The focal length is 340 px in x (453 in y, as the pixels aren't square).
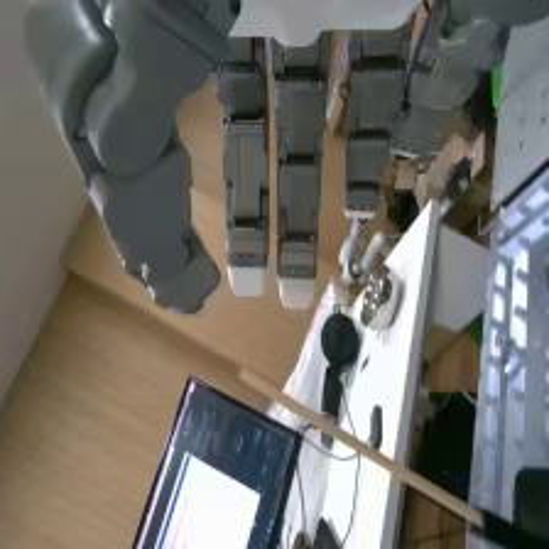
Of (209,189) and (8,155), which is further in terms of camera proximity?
(209,189)

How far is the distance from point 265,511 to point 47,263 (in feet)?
7.545

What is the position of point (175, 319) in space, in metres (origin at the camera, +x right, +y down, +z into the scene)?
(-0.748, 0.254, 2.442)

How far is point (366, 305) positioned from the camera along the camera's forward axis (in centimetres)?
74.5

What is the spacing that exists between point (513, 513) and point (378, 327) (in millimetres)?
507

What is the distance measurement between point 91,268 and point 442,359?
2405mm

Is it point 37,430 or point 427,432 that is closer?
point 427,432

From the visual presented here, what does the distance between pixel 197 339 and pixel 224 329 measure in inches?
7.84

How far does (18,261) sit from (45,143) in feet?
1.906

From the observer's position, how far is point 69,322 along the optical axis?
2.533 m

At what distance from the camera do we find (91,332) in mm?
2534

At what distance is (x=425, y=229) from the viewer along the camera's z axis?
66.9 centimetres

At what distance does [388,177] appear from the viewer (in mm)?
3176

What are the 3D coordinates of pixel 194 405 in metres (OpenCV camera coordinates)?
(-0.218, 0.261, 0.880)

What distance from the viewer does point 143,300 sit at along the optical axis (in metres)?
2.463

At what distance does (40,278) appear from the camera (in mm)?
2332

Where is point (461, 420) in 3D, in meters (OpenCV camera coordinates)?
(0.448, 0.269, 0.811)

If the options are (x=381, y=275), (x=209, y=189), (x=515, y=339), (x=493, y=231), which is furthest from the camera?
(x=209, y=189)

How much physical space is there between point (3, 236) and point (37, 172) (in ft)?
1.157

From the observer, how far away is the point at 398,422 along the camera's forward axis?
1.776 ft

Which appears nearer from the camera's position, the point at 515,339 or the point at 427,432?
the point at 515,339

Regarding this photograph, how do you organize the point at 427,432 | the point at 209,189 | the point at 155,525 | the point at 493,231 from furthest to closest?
the point at 209,189 > the point at 427,432 > the point at 155,525 > the point at 493,231

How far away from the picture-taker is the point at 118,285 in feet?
8.131
